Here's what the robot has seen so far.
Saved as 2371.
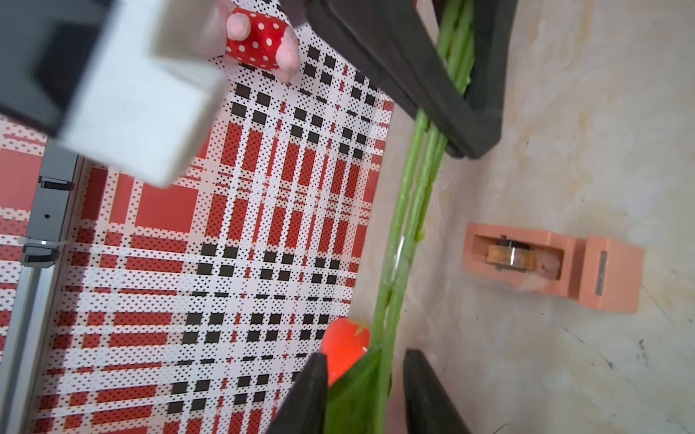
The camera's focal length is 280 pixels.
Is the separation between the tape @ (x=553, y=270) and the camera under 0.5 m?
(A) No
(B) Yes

B

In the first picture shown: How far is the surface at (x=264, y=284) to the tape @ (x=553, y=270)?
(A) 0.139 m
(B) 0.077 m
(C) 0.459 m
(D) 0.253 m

C

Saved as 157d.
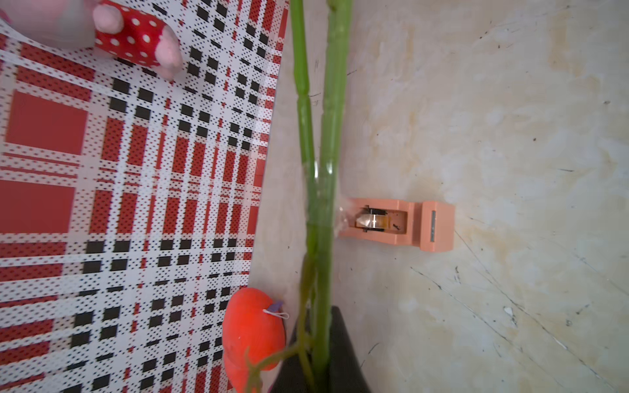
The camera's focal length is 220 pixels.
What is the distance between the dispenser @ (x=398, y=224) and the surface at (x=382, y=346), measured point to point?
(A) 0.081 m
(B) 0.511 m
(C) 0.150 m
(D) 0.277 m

C

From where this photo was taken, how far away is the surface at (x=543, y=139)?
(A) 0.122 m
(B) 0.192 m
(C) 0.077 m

B

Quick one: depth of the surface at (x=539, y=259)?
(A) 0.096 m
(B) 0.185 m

B

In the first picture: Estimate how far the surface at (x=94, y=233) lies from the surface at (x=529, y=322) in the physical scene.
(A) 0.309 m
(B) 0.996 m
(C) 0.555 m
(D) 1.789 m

C

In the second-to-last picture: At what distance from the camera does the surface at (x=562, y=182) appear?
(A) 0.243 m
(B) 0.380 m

A

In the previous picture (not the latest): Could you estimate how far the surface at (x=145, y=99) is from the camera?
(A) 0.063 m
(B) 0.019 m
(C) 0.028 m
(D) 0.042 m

A

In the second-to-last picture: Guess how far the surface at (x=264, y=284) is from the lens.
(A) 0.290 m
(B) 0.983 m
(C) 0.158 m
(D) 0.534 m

D

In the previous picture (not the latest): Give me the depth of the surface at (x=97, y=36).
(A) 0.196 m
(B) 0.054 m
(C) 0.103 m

B

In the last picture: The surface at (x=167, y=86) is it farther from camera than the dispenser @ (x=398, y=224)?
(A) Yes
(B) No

A

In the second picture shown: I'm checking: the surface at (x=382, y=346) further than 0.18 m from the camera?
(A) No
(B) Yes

B

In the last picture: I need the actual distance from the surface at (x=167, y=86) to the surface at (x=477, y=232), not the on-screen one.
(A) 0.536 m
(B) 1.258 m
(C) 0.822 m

A

